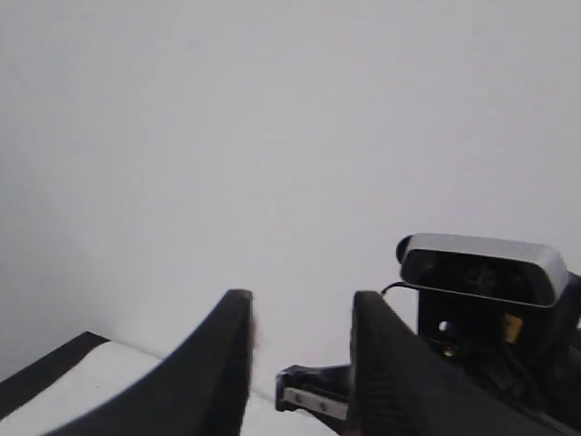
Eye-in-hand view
[request] How far into the scene is the plain pale wall at (274, 131), counting from the camera?
A) 0.93 m
B) 0.59 m
[reply] B
[request] Quick check: how far is the spot at pixel (285, 264) from the plain pale wall at (274, 131)?
A) 0.11 m
B) 0.18 m
[reply] B
[request] Please identify which of the spot at pixel (19, 163) and the spot at pixel (194, 39) is nearest the camera.
A) the spot at pixel (19, 163)
B) the spot at pixel (194, 39)
[reply] B
